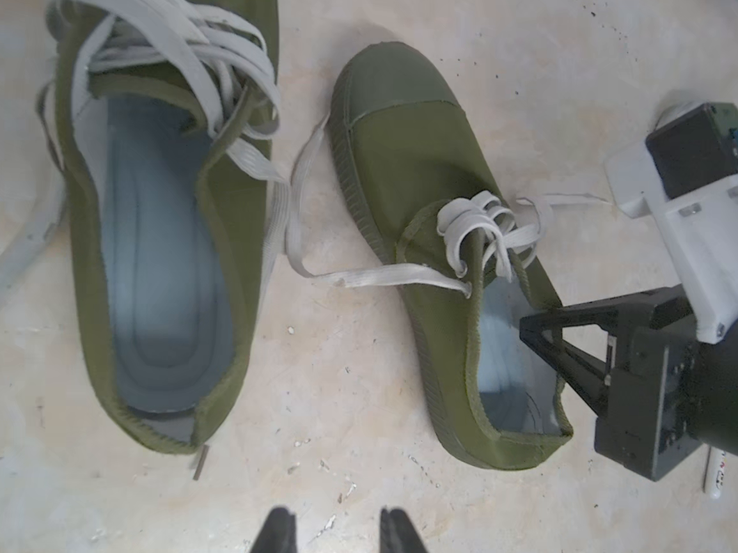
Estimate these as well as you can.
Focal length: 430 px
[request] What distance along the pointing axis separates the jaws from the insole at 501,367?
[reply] 149 millimeters.
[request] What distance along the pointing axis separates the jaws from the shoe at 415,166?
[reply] 191 millimeters.
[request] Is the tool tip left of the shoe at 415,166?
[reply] Yes.
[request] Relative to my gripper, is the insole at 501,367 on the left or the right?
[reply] Right.
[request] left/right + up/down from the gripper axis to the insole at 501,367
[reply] Right by 108 millimeters and down by 75 millimeters.
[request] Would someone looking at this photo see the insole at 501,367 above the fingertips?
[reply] Yes.
